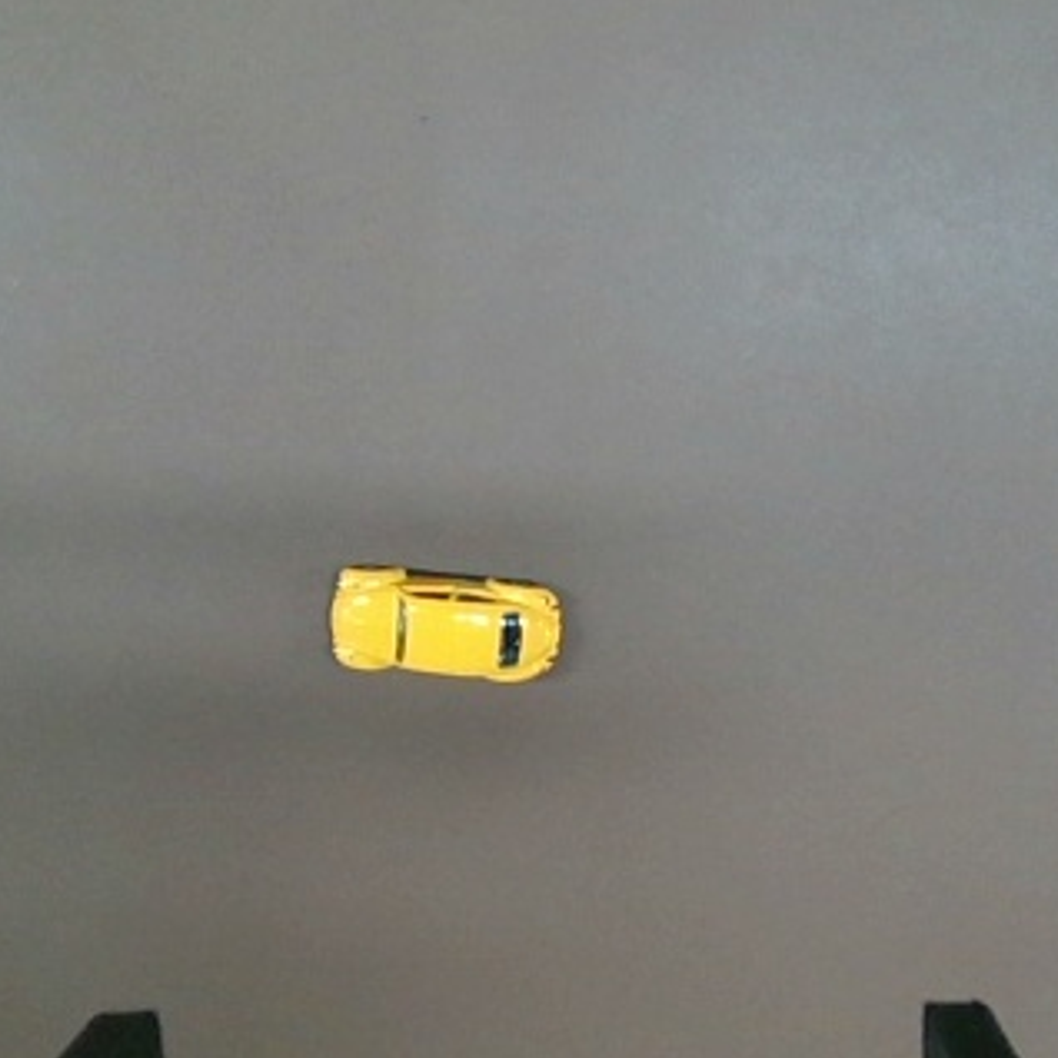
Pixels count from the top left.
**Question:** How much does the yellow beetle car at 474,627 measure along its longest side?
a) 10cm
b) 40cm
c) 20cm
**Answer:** a) 10cm

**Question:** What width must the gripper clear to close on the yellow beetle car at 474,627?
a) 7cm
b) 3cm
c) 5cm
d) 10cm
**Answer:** c) 5cm

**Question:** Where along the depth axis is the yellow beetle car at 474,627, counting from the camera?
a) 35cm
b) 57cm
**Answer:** b) 57cm

